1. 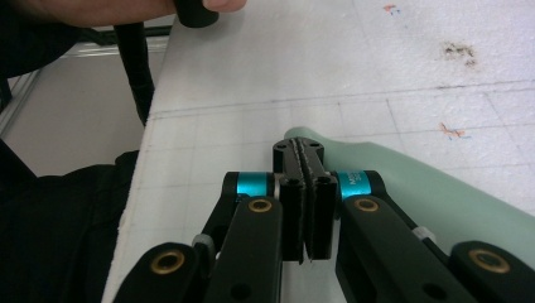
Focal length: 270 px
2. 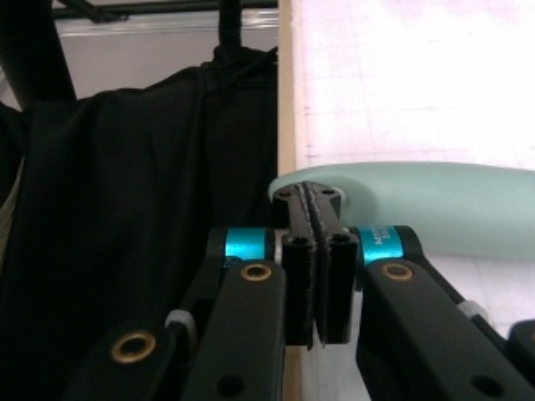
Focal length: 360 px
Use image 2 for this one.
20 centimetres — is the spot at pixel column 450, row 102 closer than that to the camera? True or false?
true

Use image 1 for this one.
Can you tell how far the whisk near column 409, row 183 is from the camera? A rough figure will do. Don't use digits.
ten centimetres

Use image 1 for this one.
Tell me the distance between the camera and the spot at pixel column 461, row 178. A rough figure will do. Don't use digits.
eleven centimetres

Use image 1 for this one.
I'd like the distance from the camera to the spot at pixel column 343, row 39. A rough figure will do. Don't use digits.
sixteen centimetres

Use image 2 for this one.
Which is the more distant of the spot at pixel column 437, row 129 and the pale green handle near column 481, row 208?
the spot at pixel column 437, row 129

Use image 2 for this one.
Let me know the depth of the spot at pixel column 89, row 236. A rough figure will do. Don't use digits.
nineteen centimetres

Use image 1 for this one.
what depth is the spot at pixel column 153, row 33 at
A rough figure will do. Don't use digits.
one hundred twenty-two centimetres

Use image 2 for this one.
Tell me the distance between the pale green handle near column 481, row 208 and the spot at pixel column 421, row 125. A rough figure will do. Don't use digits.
five centimetres

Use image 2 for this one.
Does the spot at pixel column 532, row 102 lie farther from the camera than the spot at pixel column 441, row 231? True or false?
true

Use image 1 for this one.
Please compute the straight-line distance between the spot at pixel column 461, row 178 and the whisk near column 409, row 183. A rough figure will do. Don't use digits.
three centimetres

